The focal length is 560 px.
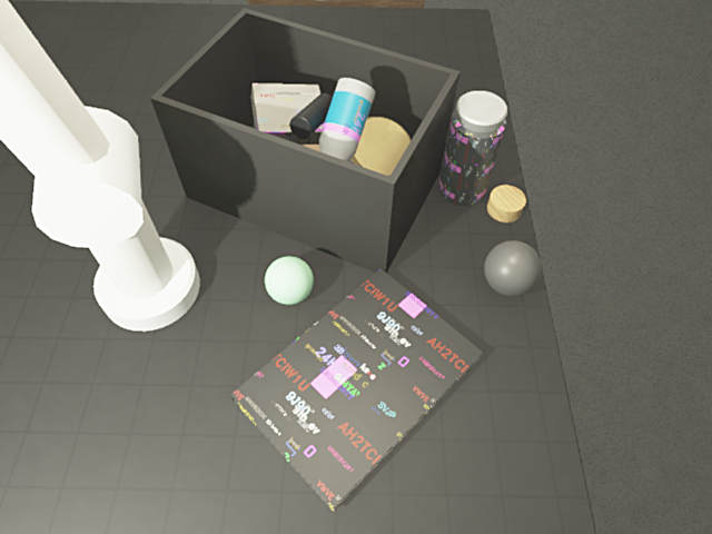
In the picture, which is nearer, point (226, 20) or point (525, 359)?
point (525, 359)

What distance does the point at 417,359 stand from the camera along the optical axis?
2.050ft

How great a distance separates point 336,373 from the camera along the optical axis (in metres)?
0.61

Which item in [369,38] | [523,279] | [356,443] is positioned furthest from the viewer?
[369,38]

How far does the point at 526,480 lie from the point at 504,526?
0.172 feet

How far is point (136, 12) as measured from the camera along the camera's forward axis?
1019 mm

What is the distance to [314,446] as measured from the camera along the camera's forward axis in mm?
570

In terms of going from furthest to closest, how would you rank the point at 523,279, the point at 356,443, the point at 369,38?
the point at 369,38 > the point at 523,279 > the point at 356,443

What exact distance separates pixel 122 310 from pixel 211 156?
207 mm

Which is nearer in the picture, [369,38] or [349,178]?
[349,178]

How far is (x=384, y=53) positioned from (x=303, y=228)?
23.6 centimetres

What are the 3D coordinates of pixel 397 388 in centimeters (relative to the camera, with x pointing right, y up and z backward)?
(4.5, -13.2, -60.6)

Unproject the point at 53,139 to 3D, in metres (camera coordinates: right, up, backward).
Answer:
(-0.239, 0.101, -0.443)

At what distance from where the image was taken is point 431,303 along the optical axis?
0.68 m

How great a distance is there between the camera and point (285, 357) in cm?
62.5

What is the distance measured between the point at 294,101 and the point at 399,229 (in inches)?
8.13

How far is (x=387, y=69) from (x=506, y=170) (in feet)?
0.77

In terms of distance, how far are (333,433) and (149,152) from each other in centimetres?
50.2

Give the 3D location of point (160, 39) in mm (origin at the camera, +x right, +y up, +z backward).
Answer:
(-340, 397, -975)

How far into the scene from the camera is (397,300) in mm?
667

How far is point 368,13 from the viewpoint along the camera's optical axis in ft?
3.36

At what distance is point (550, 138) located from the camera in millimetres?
2112

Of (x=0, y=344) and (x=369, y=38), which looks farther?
(x=369, y=38)
